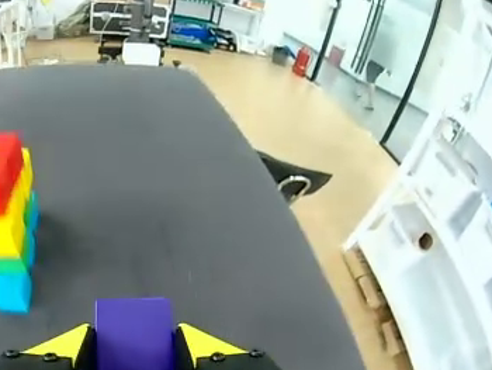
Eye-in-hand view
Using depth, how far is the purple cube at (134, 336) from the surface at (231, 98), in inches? 107.9 in
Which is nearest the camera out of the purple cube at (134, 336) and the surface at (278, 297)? the purple cube at (134, 336)
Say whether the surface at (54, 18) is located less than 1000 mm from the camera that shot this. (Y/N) N
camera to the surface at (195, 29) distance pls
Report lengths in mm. 3588 mm
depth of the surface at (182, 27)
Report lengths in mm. 3459 mm
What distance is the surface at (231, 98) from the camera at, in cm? 269.5 cm
